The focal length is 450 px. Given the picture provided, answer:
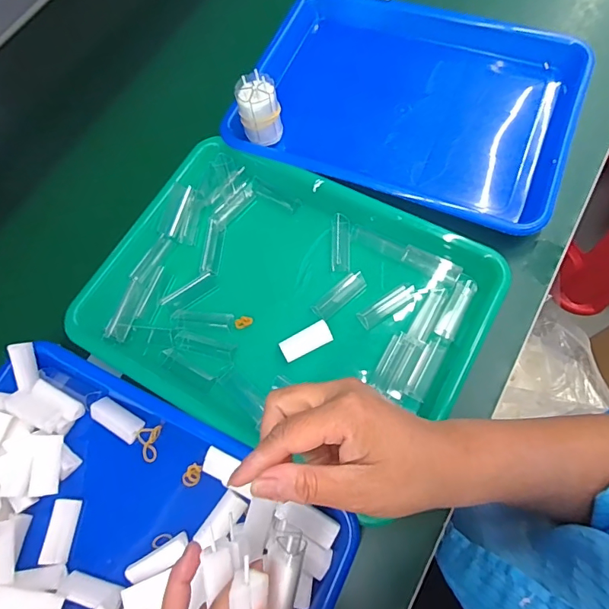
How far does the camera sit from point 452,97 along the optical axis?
0.480 m

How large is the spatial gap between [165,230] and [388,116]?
270mm

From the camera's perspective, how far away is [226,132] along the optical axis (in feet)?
1.521

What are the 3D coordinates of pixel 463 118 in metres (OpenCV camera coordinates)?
(0.168, -0.196, 0.471)

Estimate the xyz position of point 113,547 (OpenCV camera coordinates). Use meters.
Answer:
(-0.149, 0.190, 0.349)

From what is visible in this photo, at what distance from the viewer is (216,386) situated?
1.272ft

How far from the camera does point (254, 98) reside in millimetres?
428

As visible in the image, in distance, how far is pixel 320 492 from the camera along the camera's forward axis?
9.12 inches

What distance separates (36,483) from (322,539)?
225 millimetres

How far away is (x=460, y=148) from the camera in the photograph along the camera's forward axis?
46.2 centimetres

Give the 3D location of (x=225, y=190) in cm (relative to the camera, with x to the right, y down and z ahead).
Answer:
(-8.0, -11.6, 45.5)

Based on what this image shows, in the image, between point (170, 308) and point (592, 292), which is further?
point (592, 292)

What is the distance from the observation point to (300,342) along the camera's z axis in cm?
39.3

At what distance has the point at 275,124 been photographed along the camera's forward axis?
0.465 metres

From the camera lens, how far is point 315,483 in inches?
9.14

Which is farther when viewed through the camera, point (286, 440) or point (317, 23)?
point (317, 23)

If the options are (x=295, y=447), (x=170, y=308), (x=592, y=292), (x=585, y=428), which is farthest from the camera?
(x=592, y=292)

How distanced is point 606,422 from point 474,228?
19.5 cm

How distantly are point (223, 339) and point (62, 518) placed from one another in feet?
0.615

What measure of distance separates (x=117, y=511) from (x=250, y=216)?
0.289m

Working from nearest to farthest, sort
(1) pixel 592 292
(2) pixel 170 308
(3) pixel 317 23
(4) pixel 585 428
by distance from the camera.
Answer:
(4) pixel 585 428, (2) pixel 170 308, (3) pixel 317 23, (1) pixel 592 292

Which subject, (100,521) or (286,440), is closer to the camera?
(286,440)

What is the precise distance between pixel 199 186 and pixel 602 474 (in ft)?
1.337
